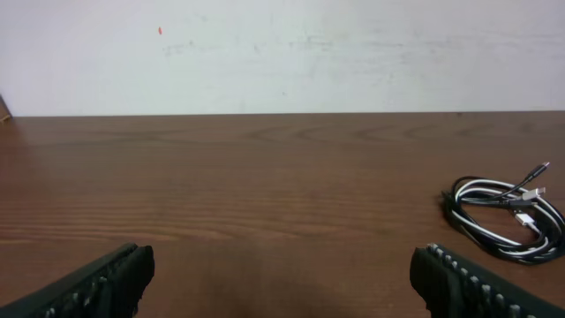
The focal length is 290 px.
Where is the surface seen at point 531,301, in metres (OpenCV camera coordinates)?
(0.054, 0.031, 0.062)

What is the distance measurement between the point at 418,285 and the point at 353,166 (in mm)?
354

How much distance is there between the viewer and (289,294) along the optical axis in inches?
10.33

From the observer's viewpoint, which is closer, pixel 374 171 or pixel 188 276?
pixel 188 276

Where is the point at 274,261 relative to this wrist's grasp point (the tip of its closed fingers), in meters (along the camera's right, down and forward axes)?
(-0.010, 0.070, 0.198)

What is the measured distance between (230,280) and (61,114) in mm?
576

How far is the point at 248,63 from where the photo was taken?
1.843 ft

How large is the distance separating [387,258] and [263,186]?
18.2 centimetres

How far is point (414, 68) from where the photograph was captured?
57.7 centimetres

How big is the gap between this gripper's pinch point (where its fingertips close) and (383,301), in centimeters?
20.8

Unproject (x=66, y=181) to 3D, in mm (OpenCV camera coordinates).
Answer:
(-314, 32, 409)

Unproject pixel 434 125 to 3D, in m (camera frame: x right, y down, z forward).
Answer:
(0.297, -0.066, 0.564)

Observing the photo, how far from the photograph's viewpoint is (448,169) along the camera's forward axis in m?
0.436

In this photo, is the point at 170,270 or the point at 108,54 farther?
the point at 108,54

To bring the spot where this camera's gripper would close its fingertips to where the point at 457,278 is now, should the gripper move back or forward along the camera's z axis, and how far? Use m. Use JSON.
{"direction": "back", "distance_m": 0.020}

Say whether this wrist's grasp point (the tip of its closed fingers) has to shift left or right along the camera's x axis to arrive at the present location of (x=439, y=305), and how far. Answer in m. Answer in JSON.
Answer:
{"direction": "right", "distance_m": 0.046}

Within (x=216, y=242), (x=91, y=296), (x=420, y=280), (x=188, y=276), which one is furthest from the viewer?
(x=216, y=242)

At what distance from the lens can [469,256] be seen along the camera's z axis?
0.298 m

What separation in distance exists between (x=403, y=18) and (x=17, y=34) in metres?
0.714

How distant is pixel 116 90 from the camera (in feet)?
1.911

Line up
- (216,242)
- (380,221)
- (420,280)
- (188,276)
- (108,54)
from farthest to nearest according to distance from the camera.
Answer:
(108,54), (380,221), (216,242), (188,276), (420,280)

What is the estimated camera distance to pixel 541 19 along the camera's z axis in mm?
541

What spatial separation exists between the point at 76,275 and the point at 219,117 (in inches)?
21.52

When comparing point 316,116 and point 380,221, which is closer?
point 380,221

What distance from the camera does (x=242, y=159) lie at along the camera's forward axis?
0.457 metres

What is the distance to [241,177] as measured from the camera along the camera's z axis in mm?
417

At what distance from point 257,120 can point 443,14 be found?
404 millimetres
